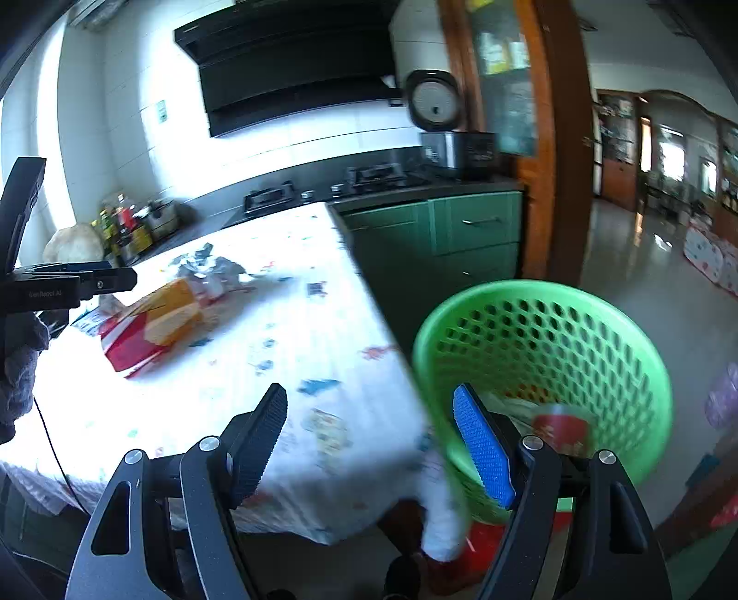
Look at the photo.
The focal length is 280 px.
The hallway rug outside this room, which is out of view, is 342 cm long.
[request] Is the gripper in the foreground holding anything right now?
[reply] No, its fingers are open and nothing is held between them.
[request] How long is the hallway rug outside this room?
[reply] The hallway rug is 342 cm long.
[request] Distance of the tablecloth at (300, 323) from the lens? In inches, please.
[reply] Roughly 11.1 inches.
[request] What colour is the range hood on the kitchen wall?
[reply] The range hood is black.
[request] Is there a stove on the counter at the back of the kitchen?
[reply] Yes, there is a stove on the counter below the hood.
